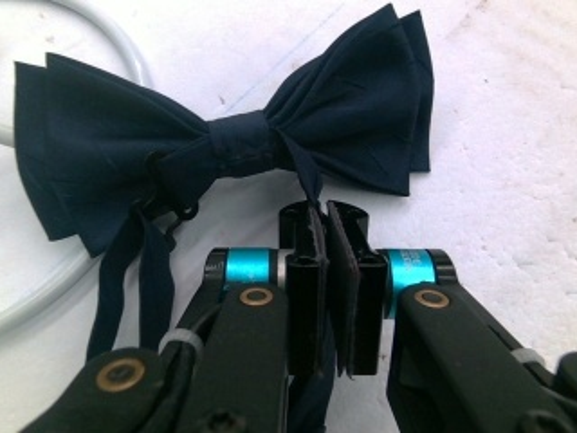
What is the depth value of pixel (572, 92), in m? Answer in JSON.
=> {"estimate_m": 0.138}
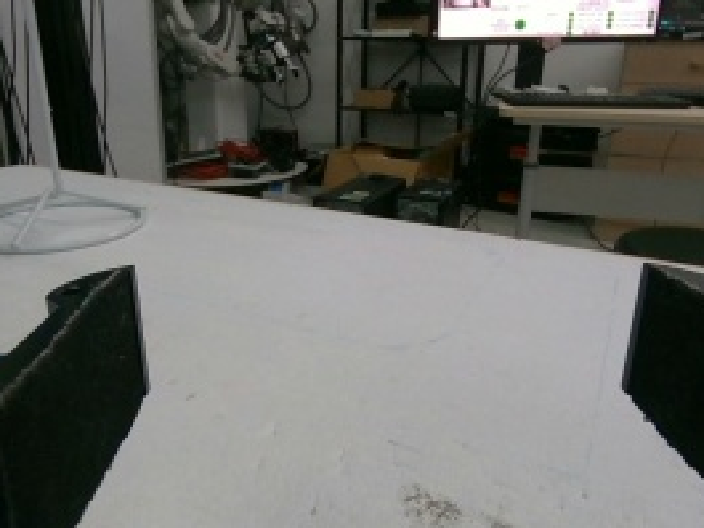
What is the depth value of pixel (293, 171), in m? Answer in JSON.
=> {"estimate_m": 3.037}
